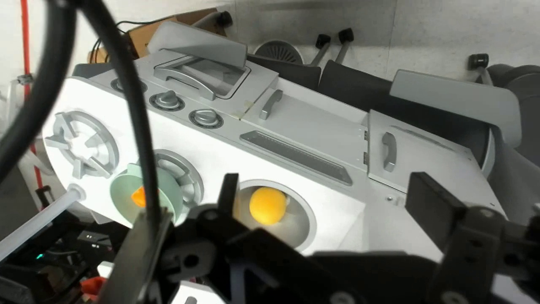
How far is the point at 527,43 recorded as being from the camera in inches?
41.69

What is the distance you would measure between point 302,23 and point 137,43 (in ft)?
2.060

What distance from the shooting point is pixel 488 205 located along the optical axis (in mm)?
575

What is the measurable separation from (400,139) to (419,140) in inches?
2.26

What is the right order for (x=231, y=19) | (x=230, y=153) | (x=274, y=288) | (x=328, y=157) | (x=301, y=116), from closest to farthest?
1. (x=274, y=288)
2. (x=230, y=153)
3. (x=328, y=157)
4. (x=301, y=116)
5. (x=231, y=19)

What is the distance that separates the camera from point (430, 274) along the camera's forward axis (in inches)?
3.32

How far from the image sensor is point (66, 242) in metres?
2.246

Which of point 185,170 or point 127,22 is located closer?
point 185,170

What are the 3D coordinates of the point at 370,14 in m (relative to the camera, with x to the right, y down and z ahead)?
(0.375, -0.514, 1.151)

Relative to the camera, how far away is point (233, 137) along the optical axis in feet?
1.639

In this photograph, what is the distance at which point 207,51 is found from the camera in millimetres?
668

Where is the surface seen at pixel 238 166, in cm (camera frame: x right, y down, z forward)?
(-5.0, 2.1, 49.0)

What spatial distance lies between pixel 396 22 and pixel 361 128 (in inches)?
26.71

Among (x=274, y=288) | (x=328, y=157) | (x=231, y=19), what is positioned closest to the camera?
(x=274, y=288)

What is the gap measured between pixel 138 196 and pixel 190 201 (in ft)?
0.282

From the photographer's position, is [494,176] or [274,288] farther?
[494,176]

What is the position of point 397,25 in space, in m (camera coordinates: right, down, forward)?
(0.472, -0.470, 1.141)

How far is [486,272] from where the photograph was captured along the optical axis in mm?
79

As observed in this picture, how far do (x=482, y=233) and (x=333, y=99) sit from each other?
72.6 centimetres

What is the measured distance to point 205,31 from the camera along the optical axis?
0.654 m

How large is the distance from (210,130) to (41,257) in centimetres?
231.5

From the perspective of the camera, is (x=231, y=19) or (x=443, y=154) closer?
(x=443, y=154)

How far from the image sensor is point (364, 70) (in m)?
1.254
